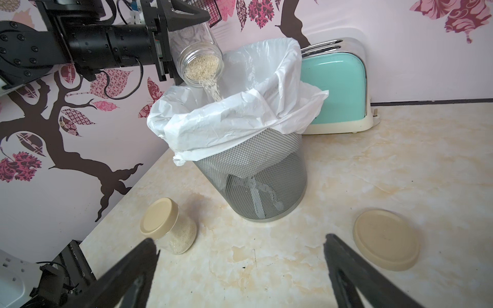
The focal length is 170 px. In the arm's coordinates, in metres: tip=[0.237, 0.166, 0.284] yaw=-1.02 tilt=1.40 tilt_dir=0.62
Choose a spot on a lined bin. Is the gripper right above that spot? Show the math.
Lined bin: pixel (253, 183)
Spot straight below the gripper: below the picture
Offset right in the picture ≈ -0.030 m
Offset up in the picture ≈ 0.160 m
Picture right, in the arm's axes = (cos(yaw), sin(yaw)) = (cos(-1.02), sin(-1.02)) = (0.523, -0.852)
Picture up, in the arm's axes = (-sin(yaw), cos(yaw)) = (0.852, 0.523)
Move = offset right × picture right + offset up × picture up = -0.030 × (0.523, -0.852) + 0.160 × (0.852, 0.523) = (0.121, 0.109) m
Goal = tip + move = (0.237, 0.166) + (0.121, 0.109) = (0.358, 0.275) m
Length of the move = √(0.121² + 0.109²) = 0.163 m
Lined up (within 0.02 m)? 0.163 ≥ 0.02, so no
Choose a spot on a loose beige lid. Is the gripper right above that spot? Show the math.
Loose beige lid: pixel (385, 238)
Spot straight below the gripper: below the picture
Offset right in the picture ≈ 0.151 m
Offset up in the picture ≈ 0.099 m
Picture right, in the arm's axes = (cos(yaw), sin(yaw)) = (cos(-1.02), sin(-1.02)) = (0.523, -0.852)
Picture up, in the arm's axes = (-sin(yaw), cos(yaw)) = (0.852, 0.523)
Move = offset right × picture right + offset up × picture up = 0.151 × (0.523, -0.852) + 0.099 × (0.852, 0.523) = (0.163, -0.077) m
Goal = tip + move = (0.237, 0.166) + (0.163, -0.077) = (0.400, 0.089) m
Length of the move = √(0.163² + (-0.077)²) = 0.180 m
Lined up (within 0.02 m)? 0.180 ≥ 0.02, so no
